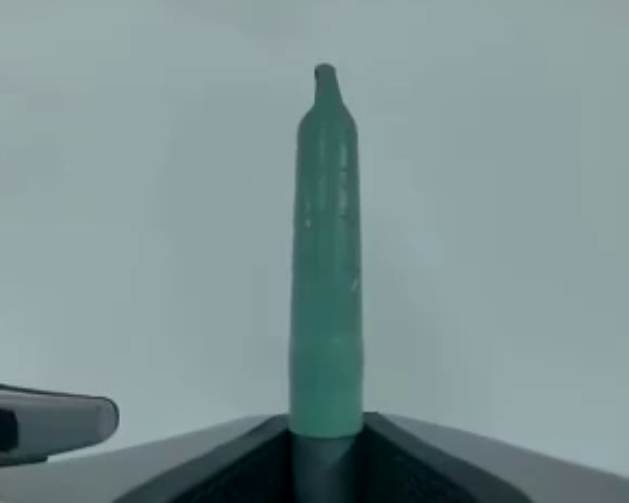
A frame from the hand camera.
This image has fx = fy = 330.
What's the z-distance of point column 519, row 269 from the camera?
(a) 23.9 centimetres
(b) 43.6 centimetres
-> b
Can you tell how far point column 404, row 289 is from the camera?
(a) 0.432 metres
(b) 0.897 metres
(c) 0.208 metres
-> a
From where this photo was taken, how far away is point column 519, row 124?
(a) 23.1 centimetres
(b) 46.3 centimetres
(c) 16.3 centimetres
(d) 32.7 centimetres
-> b
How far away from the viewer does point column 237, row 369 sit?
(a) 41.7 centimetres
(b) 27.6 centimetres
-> a
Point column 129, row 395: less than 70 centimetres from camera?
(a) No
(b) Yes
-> b
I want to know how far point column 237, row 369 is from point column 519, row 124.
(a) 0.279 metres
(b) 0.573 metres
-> b
